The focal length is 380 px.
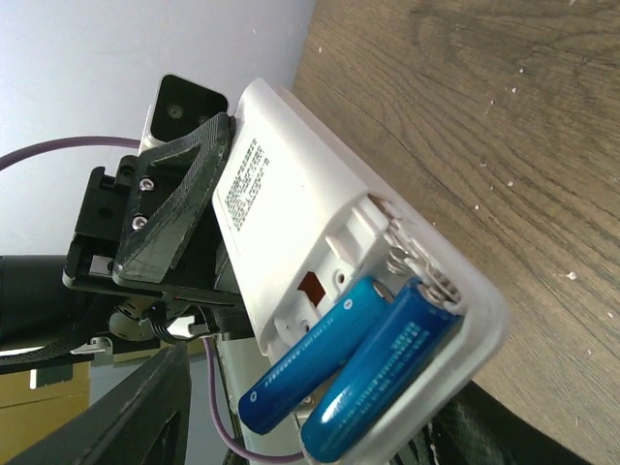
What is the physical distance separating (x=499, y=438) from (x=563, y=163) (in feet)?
0.713

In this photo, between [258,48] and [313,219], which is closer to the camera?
[313,219]

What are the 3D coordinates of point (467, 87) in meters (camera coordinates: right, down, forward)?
(0.119, -0.108, 0.280)

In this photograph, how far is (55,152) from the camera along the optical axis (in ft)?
1.815

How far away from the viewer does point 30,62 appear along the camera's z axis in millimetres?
472

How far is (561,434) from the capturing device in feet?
0.728

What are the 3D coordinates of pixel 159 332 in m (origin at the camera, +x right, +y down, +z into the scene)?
(-0.092, 0.062, 0.233)

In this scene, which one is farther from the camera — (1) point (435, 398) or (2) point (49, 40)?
(2) point (49, 40)

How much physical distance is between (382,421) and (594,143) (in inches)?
8.46

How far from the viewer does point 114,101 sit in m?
0.538

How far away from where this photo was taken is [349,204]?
0.080 meters

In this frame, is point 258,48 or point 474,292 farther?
point 258,48

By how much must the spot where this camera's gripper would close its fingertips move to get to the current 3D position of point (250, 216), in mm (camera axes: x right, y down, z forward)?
(-19, -39, 20)

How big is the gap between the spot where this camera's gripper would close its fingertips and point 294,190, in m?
0.045

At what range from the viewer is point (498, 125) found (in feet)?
0.844

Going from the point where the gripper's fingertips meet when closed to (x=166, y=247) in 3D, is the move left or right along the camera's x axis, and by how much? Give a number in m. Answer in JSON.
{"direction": "left", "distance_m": 0.062}

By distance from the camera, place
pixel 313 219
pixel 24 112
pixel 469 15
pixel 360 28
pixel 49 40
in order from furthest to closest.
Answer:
1. pixel 24 112
2. pixel 49 40
3. pixel 360 28
4. pixel 469 15
5. pixel 313 219

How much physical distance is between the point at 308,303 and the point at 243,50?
1.829 ft

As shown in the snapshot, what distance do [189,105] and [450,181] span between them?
19.9cm

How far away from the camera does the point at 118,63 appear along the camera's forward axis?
509mm

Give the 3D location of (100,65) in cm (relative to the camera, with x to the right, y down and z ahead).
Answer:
(-27.9, -22.4, 50.2)

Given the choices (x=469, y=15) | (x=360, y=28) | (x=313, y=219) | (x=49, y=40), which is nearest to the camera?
(x=313, y=219)

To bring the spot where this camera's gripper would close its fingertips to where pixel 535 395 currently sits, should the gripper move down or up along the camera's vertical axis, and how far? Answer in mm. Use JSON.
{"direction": "down", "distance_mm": 68}

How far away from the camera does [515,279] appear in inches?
9.71

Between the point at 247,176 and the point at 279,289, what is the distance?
45 mm

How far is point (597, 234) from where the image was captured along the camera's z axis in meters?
0.205

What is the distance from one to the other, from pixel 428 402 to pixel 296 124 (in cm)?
8.0
